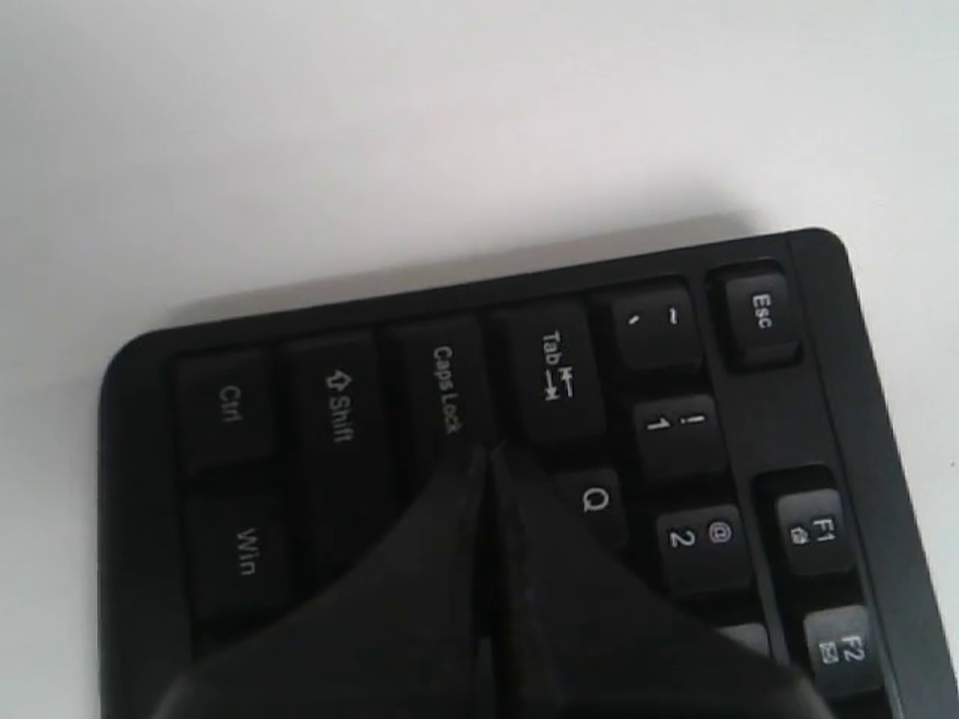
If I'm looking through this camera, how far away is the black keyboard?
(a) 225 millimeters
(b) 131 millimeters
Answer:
(b) 131 millimeters
